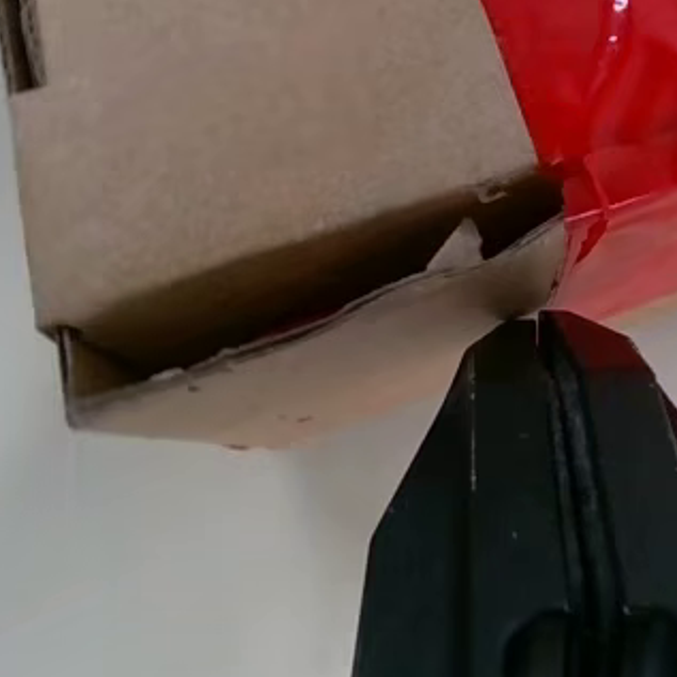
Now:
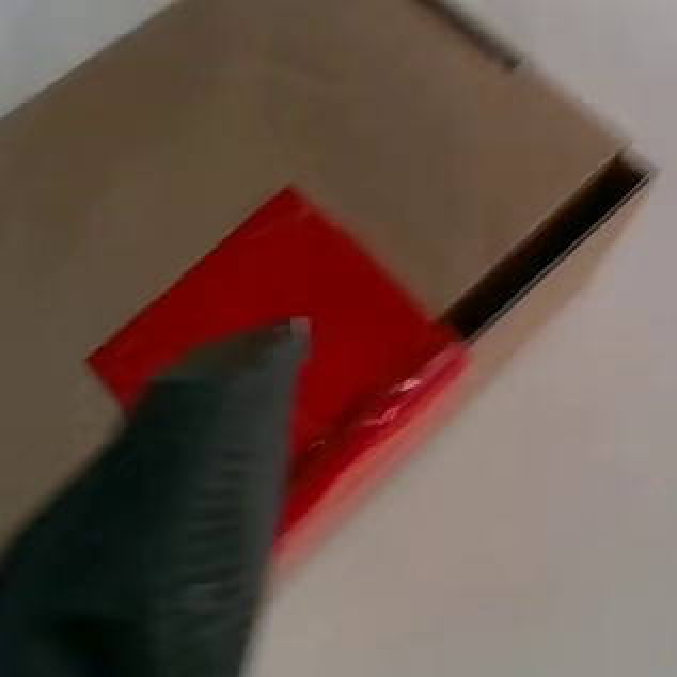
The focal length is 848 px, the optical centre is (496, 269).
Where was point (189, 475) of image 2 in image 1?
on the gripper
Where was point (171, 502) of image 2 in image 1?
on the gripper
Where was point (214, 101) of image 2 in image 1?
out of view
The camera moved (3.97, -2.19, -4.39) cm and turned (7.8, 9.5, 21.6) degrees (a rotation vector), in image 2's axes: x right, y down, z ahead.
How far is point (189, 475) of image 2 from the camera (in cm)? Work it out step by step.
Same point in image 1: it moves with the camera, so can't triangulate
Depth ≈ 6.6 cm
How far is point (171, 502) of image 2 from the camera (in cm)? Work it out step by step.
Same point in image 1: it moves with the camera, so can't triangulate
Depth ≈ 6.3 cm
